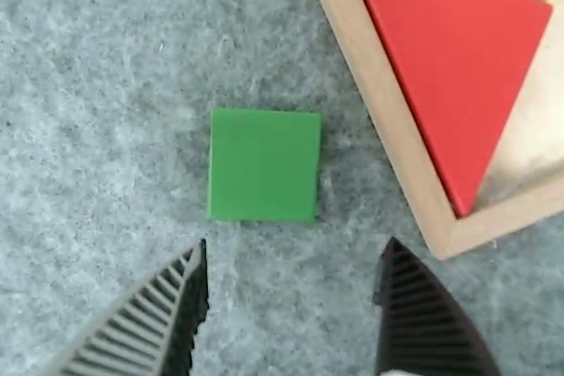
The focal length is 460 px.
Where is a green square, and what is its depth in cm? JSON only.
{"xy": [264, 165], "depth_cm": 13.5}
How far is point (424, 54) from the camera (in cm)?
13.1
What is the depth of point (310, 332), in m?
0.152
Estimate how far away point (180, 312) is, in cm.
9.9
